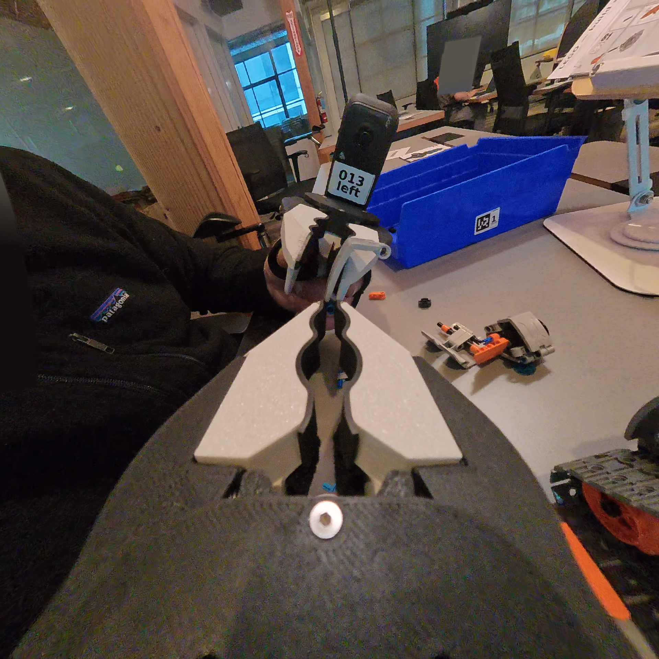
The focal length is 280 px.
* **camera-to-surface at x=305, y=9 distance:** 472.6 centimeters
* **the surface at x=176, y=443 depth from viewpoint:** 6.6 centimeters
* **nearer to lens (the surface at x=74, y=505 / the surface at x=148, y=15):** the surface at x=74, y=505
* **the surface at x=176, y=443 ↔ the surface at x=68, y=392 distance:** 19.9 centimeters
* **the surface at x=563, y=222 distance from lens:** 41.2 centimeters
